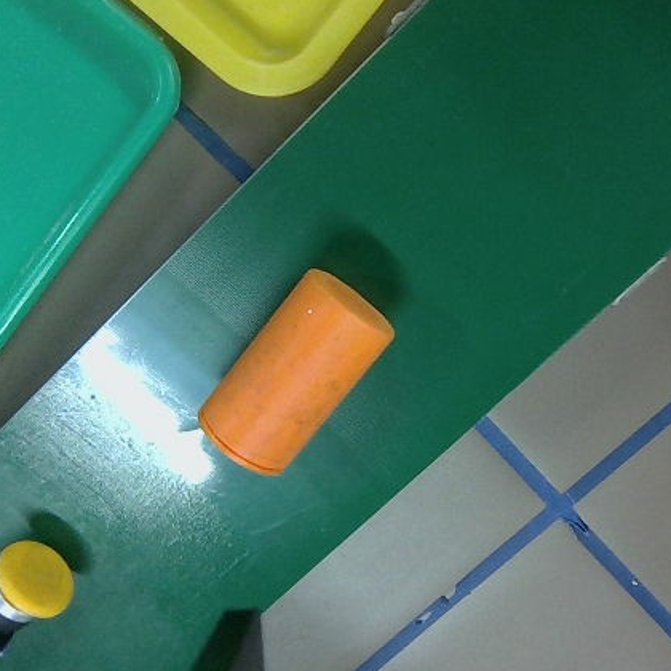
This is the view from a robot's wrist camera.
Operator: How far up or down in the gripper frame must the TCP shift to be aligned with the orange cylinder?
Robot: 4.7cm up in the tool frame.
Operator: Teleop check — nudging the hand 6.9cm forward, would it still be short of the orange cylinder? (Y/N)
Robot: Y
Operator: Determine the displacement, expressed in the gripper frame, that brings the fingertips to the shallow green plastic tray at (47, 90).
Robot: 20.3cm to the left, 16.5cm up and 22.9cm forward from the fingertips.
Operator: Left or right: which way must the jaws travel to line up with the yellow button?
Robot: Left, no doubt.
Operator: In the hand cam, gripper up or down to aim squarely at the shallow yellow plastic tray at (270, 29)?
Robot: It has to go up to point at the shallow yellow plastic tray at (270, 29).
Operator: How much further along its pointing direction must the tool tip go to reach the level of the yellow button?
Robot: Roughly 18.1cm ahead of the tips.
